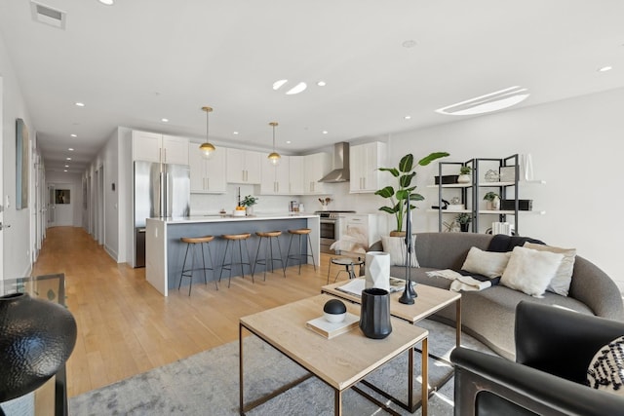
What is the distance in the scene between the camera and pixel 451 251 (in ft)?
10.9

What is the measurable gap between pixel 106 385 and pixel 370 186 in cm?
544

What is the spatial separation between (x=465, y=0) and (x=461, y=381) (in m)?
2.45

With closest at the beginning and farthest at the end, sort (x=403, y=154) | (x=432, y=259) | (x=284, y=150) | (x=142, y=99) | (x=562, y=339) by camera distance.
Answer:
1. (x=562, y=339)
2. (x=432, y=259)
3. (x=142, y=99)
4. (x=403, y=154)
5. (x=284, y=150)

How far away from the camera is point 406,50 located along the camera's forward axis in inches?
110

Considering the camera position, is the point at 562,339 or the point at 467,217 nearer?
the point at 562,339

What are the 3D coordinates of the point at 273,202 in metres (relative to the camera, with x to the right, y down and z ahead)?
(-1.07, -0.16, 8.13)

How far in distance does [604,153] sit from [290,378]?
4917 mm

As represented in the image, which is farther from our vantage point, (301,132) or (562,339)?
(301,132)

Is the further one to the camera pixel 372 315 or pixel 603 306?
pixel 603 306

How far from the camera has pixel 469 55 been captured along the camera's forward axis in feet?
9.52

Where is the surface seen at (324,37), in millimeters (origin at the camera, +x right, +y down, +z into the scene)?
(108, -1514, 2596)

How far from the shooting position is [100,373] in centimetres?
202

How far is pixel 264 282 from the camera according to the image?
429cm

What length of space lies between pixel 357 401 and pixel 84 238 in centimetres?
1072

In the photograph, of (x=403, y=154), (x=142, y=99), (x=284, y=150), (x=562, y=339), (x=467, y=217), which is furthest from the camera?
(x=284, y=150)

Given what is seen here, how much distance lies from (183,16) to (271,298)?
9.67 ft

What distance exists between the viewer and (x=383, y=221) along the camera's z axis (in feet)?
21.2

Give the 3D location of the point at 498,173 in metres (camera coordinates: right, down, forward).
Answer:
(3.00, -0.55, 4.70)

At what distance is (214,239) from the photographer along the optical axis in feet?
14.4

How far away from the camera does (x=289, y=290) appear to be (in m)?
3.87

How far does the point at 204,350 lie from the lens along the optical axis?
233cm

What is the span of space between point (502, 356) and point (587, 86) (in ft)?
12.1
